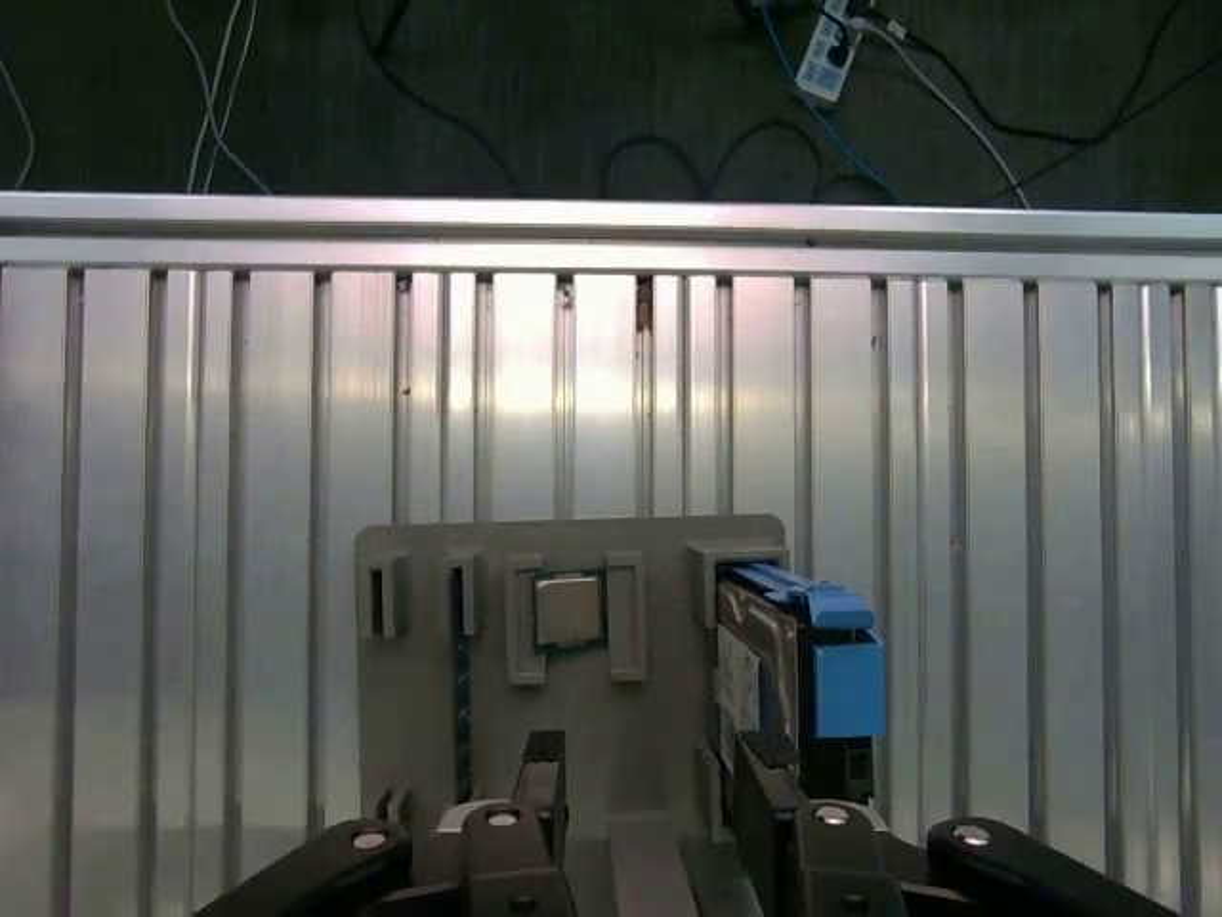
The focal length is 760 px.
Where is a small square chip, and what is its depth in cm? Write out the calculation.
Position in the image: (568, 614)
Edges: (566, 576), (569, 646)
Apparent size = sqrt((569 - 566)^2 + (646 - 576)^2) = 70 px
Actual size ≈ 3.3 cm
Depth = focal length * actual size / apparent size = 760 * 3.3 / 70 = 35.8 cm
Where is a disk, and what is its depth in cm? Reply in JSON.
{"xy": [797, 661], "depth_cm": 21.9}
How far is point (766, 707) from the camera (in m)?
0.252
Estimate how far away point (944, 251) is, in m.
0.394
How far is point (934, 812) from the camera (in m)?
0.376
